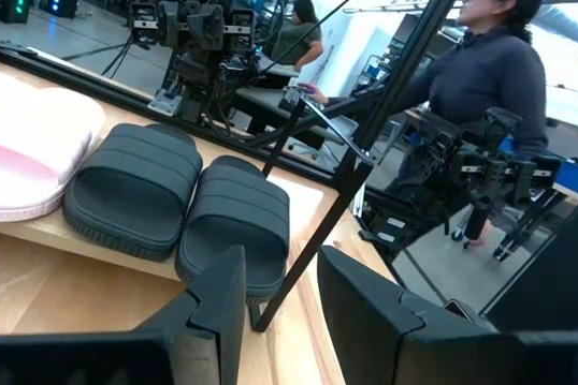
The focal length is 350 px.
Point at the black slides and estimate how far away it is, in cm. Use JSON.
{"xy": [184, 204], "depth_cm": 28.0}
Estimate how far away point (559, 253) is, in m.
2.195
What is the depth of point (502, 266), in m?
3.632
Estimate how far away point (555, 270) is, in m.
2.166
